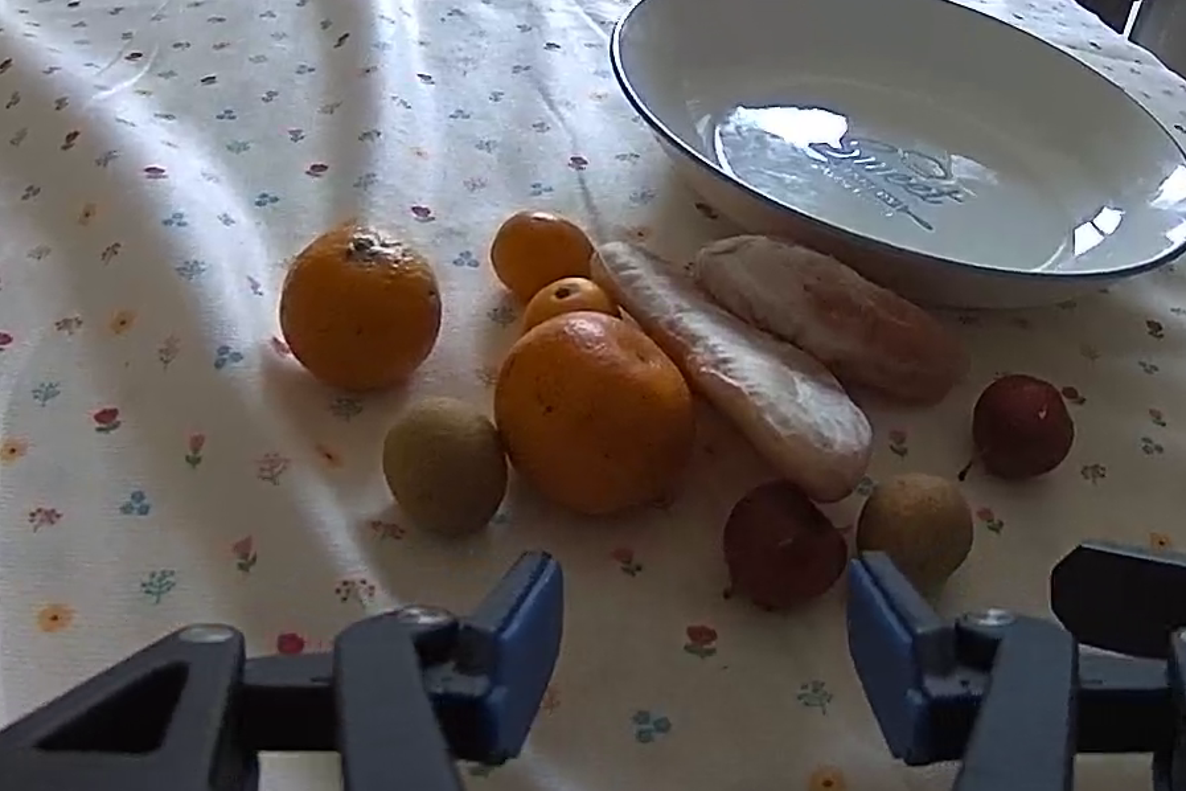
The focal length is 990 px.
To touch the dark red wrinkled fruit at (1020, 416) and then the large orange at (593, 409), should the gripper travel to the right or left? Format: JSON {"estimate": "left"}
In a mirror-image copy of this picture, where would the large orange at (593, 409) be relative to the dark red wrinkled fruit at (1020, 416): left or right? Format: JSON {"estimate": "right"}
